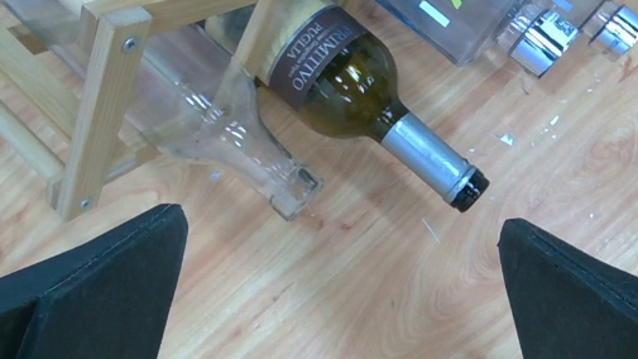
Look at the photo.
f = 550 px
Question: If every pixel's y were replaced by height minus y, which side would the silver cap at <551, 34> land on, left or right?
Answer: right

Question: Of the two ends of the x-interval covering the silver cap at <551, 34> and the green wine bottle at <327, 70>, which, right or left, is set by the silver cap at <551, 34>?
Answer: right

